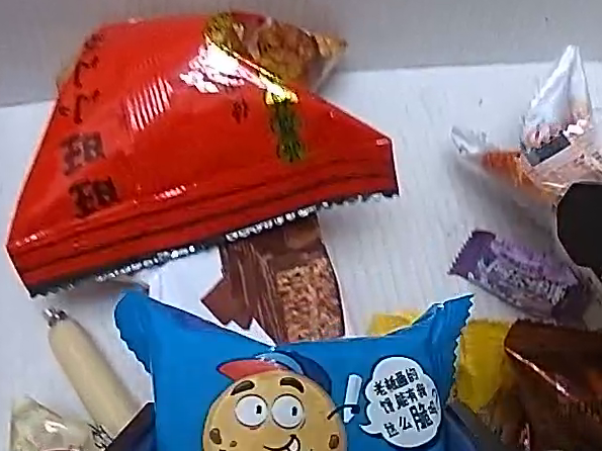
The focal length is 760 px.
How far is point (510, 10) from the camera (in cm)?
25.9
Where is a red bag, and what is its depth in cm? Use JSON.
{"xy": [171, 147], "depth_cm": 18.7}
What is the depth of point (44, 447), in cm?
17.7
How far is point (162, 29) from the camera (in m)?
0.19
